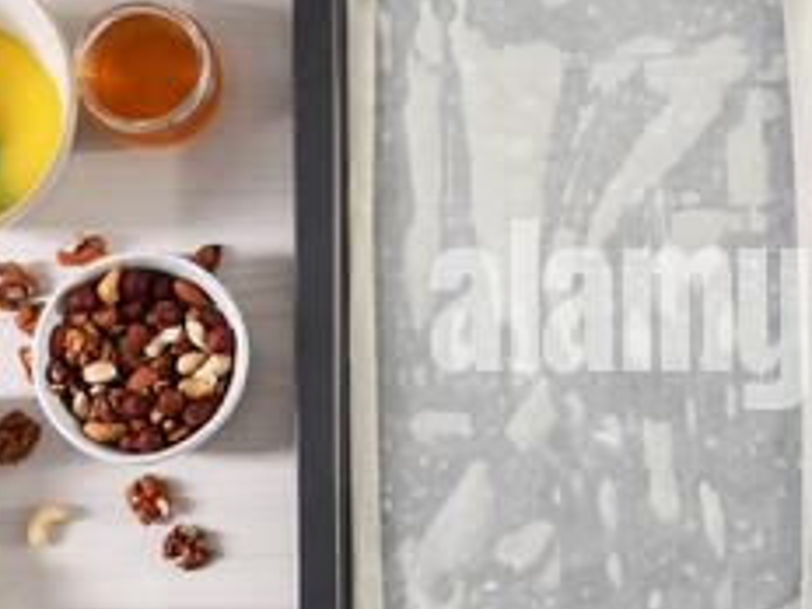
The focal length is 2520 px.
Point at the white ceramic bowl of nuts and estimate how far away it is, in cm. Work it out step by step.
Pixel: (141, 358)
Edges: (43, 411), (236, 306)
Apparent span = sqrt((236 - 43)**2 + (411 - 306)**2) = 220 px
Real span ~ 10.0 cm
Depth = focal length * real span / apparent span = 2520 * 10.0 / 220 = 114.5 cm
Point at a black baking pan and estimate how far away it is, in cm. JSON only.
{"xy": [330, 337], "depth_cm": 115.7}
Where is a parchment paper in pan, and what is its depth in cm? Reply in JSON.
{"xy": [593, 320], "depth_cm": 117.8}
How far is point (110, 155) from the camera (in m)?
1.195
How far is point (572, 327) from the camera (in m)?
1.178
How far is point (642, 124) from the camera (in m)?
1.187
